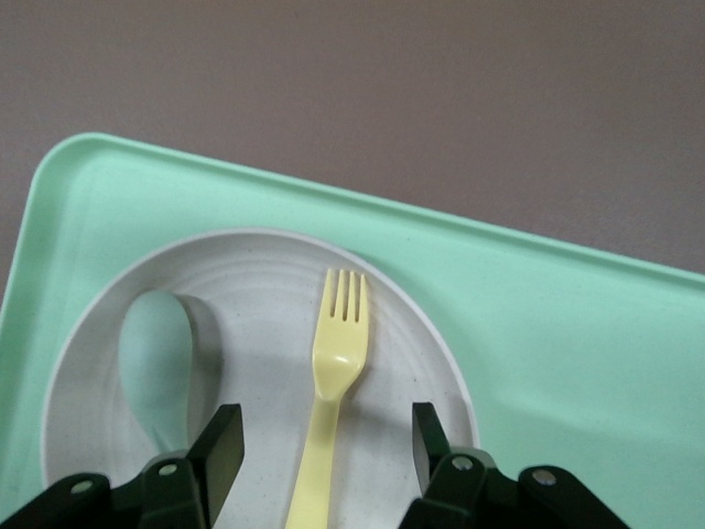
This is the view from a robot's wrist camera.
Between saying the spoon at pixel (154,358) is on the photo's right and saying it is on the photo's left, which is accurate, the second or the first? Answer: The second.
Which half of a non-mirrored copy of this photo contains the spoon at pixel (154,358), right or left? Answer: Left.
